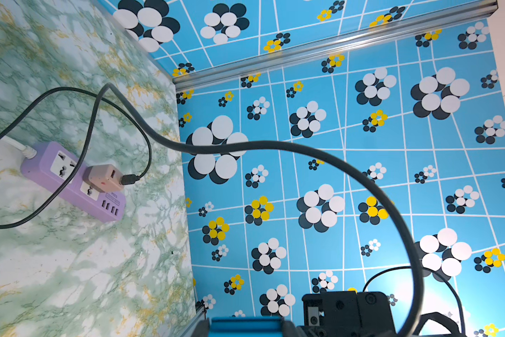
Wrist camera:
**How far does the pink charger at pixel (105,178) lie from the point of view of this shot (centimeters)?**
about 35.6 cm

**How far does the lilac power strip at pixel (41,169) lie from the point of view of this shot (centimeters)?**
about 30.5 cm

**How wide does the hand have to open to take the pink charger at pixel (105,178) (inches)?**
about 2.2 in

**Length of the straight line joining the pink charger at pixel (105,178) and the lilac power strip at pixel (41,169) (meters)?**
about 0.074 m

